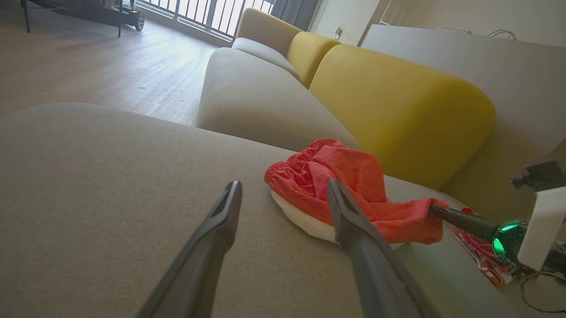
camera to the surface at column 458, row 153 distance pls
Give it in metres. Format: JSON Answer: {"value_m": 0.708}
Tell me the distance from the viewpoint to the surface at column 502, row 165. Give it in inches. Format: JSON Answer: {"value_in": 25.6}
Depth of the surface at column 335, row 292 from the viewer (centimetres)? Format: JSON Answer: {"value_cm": 21.1}
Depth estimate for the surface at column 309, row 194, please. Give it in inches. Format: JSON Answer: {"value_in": 10.8}
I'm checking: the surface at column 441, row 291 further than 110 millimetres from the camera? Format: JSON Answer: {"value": true}
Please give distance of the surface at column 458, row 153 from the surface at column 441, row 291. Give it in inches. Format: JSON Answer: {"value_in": 24.2}
